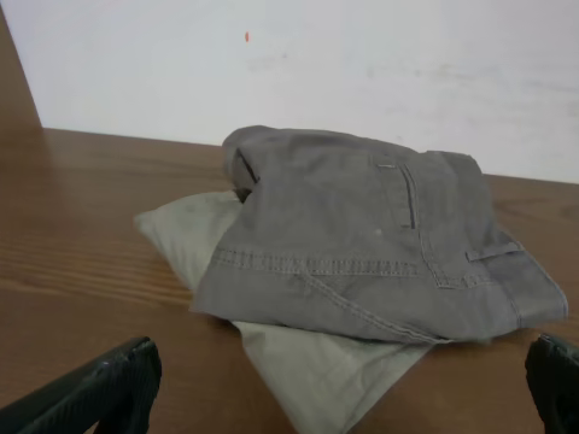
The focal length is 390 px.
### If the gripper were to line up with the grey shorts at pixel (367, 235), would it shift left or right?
Right

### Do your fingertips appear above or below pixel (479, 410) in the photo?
Above

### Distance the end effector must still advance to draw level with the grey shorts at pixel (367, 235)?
Roughly 16.7 cm

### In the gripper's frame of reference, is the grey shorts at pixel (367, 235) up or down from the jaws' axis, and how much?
Down by 5.8 cm

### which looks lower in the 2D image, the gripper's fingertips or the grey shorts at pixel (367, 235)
The gripper's fingertips

